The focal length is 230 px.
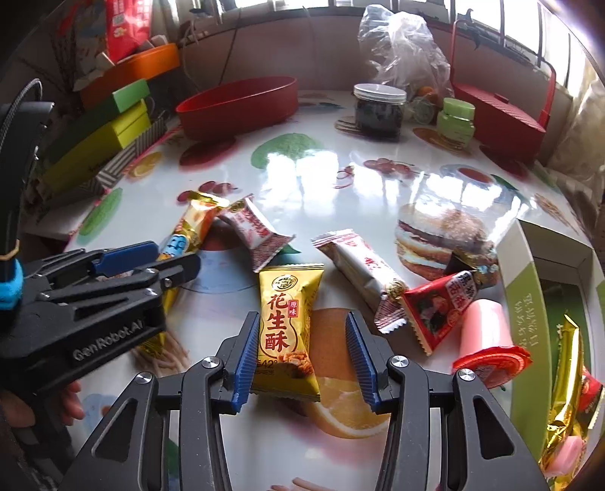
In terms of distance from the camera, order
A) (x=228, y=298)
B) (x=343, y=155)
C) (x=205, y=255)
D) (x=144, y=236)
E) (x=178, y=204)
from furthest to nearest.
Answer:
(x=343, y=155) → (x=178, y=204) → (x=144, y=236) → (x=205, y=255) → (x=228, y=298)

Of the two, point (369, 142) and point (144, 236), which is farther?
point (369, 142)

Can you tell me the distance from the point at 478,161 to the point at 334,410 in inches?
12.81

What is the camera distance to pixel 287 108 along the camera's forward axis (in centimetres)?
30.4

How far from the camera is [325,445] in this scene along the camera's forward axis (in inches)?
3.48

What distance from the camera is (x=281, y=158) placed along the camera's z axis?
0.777ft

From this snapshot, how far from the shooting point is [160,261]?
0.120 metres

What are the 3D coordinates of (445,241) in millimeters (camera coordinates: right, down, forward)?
(110, -12, 153)

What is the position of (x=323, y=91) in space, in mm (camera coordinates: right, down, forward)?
(49, -372, 424)

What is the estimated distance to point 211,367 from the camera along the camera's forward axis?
0.073 metres

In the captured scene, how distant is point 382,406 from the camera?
6.3 cm

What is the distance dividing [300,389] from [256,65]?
2.044 ft

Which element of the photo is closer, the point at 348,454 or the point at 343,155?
the point at 348,454

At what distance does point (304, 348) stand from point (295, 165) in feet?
0.611

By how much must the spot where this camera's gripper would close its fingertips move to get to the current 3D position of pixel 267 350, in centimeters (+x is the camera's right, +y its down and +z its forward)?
(-1.7, 0.5, -3.1)

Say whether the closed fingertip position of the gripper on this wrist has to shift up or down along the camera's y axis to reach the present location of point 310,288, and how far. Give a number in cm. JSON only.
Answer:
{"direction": "up", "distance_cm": 1.9}

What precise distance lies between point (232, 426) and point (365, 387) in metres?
0.077

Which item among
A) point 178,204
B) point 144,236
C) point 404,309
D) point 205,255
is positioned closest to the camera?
point 404,309

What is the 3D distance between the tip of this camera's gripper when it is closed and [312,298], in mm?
14

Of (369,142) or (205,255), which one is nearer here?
(205,255)

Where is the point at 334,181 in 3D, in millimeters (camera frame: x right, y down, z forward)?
(30, -69, 203)

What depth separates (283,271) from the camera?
0.133 meters

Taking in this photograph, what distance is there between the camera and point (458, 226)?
0.161 meters

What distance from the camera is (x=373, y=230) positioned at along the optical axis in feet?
0.544

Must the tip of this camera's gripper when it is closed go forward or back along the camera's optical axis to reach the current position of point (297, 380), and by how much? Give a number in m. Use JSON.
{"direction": "back", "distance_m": 0.038}
